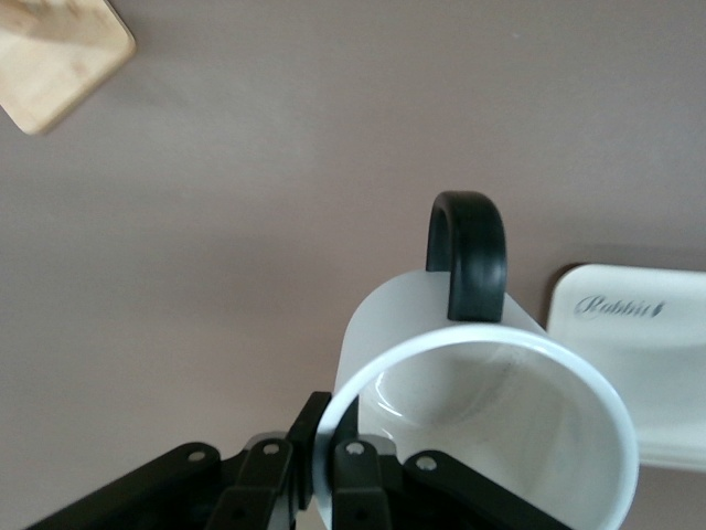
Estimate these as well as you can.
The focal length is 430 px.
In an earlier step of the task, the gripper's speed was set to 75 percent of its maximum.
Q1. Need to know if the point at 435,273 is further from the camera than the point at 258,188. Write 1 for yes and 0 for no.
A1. 0

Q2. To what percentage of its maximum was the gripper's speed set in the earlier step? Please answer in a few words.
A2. 75 percent

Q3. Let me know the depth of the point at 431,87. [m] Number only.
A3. 0.418

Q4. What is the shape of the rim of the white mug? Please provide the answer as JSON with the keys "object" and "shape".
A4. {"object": "rim of the white mug", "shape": "round"}

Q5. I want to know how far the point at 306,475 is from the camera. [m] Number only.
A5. 0.126

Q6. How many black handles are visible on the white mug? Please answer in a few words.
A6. One black handle

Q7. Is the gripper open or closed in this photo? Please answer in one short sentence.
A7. The gripper is closed on the wall of the white mug.

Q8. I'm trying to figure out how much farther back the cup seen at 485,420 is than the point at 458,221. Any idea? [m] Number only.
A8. 0.069

